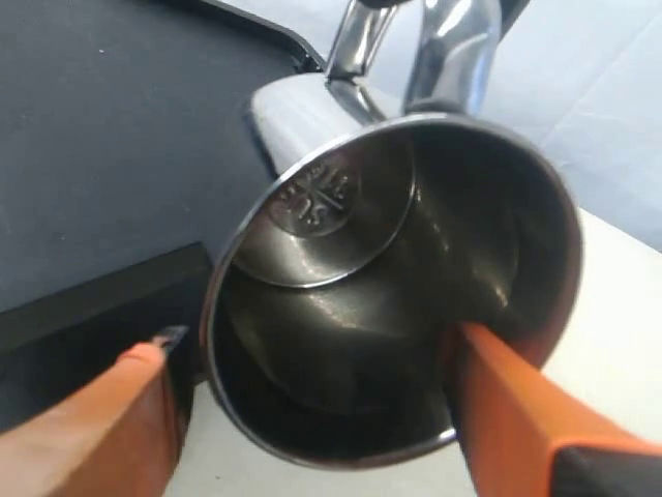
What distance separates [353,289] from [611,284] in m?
0.52

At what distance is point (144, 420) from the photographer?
83mm

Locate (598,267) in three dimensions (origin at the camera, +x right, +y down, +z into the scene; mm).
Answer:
(303, 44, 581)

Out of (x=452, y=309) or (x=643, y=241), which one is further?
(x=643, y=241)

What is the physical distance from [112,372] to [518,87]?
63.2cm

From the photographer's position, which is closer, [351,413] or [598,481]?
[598,481]

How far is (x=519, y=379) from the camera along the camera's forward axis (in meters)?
0.09

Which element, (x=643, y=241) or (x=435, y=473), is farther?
(x=643, y=241)

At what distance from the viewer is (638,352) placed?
1.692 ft

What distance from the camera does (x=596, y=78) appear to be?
59.1 cm

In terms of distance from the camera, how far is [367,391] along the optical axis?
14.0 centimetres

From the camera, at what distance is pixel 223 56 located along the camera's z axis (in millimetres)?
259

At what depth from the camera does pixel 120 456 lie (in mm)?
73

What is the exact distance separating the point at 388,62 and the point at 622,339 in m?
0.42

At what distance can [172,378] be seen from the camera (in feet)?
0.31

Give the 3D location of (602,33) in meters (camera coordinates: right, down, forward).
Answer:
(0.296, -0.211, 0.558)

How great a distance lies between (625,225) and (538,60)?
266 millimetres

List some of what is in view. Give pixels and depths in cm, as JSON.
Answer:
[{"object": "mug", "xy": [340, 310], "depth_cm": 15.5}]
